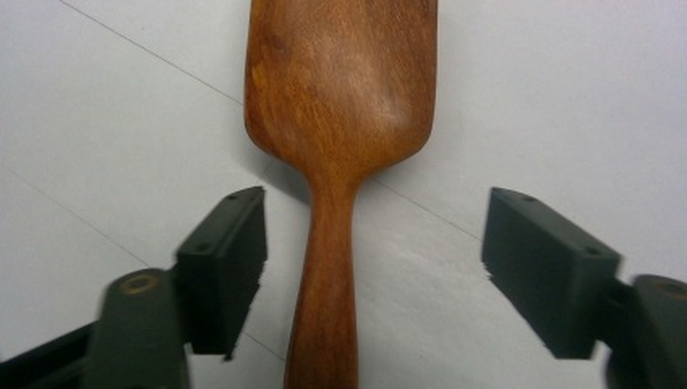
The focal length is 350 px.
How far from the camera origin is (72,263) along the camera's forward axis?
0.169m

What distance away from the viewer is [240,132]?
0.184m

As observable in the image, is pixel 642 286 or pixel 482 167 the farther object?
pixel 482 167

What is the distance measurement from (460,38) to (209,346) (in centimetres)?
19.5

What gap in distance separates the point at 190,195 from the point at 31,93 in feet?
0.361

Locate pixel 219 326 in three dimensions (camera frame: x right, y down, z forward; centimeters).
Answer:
(-2.4, 2.6, 7.0)

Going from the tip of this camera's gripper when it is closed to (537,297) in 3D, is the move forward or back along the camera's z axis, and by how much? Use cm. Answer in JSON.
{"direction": "back", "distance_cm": 3.6}

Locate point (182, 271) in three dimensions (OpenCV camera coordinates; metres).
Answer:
(-0.031, 0.015, 0.067)

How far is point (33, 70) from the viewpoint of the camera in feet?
0.638

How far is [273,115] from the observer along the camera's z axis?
0.145 metres

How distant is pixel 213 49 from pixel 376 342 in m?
0.176

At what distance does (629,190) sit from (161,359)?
21.0 centimetres

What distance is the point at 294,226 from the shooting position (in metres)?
0.172

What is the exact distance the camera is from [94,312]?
0.163 metres

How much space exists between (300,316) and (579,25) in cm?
21.5

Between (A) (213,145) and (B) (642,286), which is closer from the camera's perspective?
(B) (642,286)

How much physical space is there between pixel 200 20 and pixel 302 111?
110 mm

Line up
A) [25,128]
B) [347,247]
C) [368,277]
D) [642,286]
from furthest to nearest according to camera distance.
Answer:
[25,128] > [368,277] > [347,247] > [642,286]

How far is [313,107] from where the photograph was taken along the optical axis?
0.142 m

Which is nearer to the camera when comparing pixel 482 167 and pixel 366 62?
pixel 366 62

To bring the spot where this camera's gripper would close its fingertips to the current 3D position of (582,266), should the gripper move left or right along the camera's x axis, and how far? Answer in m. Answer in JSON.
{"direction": "right", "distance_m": 0.035}

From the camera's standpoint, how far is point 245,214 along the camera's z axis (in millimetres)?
85

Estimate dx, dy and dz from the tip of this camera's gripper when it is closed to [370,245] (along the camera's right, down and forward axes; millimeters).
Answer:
(4, 18, 56)

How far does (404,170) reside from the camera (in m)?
0.177

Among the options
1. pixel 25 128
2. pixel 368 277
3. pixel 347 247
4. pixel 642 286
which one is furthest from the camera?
pixel 25 128

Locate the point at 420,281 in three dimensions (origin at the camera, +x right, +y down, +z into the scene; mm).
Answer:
(36, 41, 164)

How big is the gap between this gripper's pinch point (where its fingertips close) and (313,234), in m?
0.036
